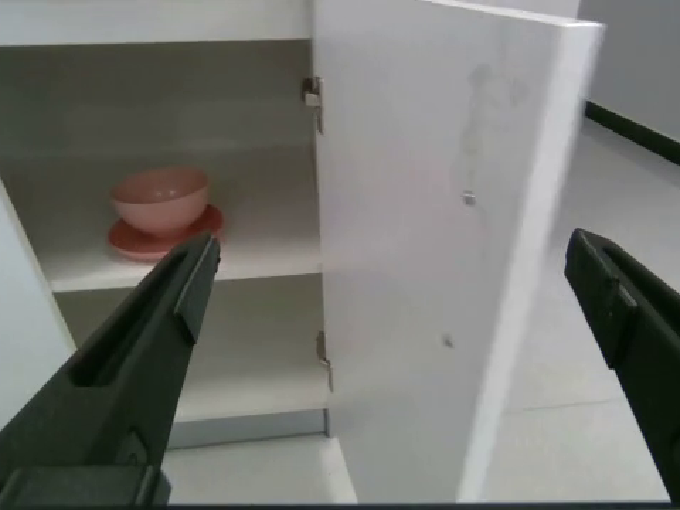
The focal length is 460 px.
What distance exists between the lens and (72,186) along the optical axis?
2.738 ft

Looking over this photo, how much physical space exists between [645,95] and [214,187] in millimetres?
1872

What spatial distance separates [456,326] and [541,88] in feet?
0.46

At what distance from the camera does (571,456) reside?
0.80m

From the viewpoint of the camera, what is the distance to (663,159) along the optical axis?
1724mm

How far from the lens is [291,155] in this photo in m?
0.93

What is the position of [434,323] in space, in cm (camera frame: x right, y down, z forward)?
(6.0, 4.4, 29.6)

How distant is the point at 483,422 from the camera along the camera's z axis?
26.2 centimetres

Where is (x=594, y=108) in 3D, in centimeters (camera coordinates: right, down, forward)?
(118.4, -68.3, 211.2)

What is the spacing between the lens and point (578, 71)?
0.516 ft

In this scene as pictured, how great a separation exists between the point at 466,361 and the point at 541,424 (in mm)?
712

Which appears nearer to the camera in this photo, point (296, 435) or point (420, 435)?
point (420, 435)

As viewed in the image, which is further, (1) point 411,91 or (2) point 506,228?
(1) point 411,91

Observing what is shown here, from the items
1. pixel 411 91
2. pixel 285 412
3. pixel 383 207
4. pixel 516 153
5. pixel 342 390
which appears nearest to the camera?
pixel 516 153

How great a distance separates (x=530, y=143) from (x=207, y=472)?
0.81 meters

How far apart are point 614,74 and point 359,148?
2.11 metres

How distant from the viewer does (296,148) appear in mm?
955

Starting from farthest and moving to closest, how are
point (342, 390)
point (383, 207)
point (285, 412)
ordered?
point (285, 412)
point (342, 390)
point (383, 207)

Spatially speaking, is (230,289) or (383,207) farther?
(230,289)

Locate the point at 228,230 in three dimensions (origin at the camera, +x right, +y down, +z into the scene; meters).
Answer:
(-0.166, -0.037, 0.712)

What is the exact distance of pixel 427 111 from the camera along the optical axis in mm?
255

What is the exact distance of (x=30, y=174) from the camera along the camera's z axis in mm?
875

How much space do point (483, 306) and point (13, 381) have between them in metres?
0.71
